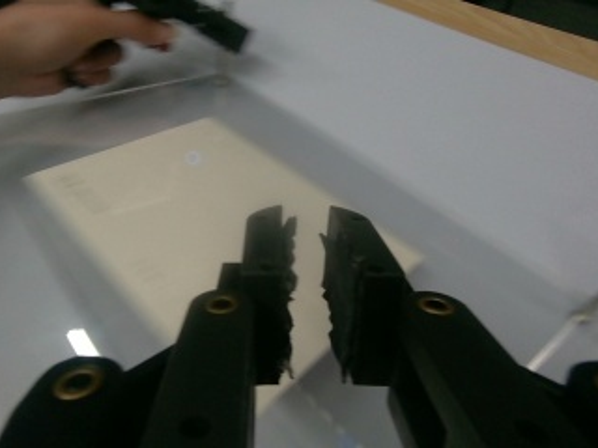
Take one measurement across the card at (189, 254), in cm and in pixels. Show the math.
Actual span ≈ 14.0 cm
Edges: (133, 303), (288, 168)
Apparent span = √((288 - 133)² + (303 - 168)²) = 206 px
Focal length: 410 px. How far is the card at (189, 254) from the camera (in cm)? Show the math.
Distance from the camera = focal length · actual span / apparent span = 410 · 14.0 / 206 = 27.9 cm
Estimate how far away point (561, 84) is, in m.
0.32
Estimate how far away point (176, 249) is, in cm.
26.6
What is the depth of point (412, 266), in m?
0.24
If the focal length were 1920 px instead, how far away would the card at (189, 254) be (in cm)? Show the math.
Distance from the camera = focal length · actual span / apparent span = 1920 · 14.0 / 206 = 130.5 cm
